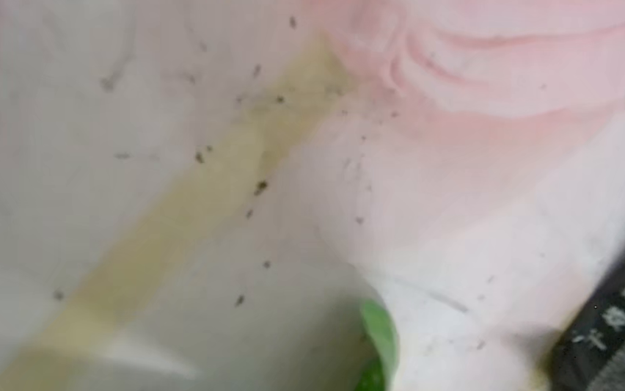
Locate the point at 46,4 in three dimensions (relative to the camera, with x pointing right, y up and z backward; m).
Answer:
(-0.033, 0.022, -0.062)

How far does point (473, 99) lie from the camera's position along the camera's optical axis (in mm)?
90

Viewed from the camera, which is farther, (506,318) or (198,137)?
(506,318)

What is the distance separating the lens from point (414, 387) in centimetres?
11.8

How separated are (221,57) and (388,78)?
2.8 centimetres

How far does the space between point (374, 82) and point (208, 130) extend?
0.028 m

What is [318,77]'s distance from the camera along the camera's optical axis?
0.078 meters

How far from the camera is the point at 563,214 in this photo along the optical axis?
11.2 centimetres

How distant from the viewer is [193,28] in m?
0.069

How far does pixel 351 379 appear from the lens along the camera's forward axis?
0.357 ft

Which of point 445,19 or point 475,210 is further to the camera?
point 475,210

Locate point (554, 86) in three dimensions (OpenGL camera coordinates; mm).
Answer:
(49, 21, -96)

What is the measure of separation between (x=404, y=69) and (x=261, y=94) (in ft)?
0.082

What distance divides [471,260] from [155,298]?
65mm

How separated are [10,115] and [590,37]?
10.0 centimetres

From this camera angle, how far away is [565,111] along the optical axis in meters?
0.099

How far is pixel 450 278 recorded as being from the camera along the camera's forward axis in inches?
4.22

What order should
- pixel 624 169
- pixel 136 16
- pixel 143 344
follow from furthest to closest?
pixel 624 169 > pixel 143 344 > pixel 136 16

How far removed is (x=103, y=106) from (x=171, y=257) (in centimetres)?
2.5

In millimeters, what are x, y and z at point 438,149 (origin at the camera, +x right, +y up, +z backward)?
(24, 8, -92)

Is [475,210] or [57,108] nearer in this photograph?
[57,108]

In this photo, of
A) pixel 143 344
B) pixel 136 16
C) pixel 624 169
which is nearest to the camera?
pixel 136 16

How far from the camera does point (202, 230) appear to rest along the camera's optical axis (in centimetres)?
8.2
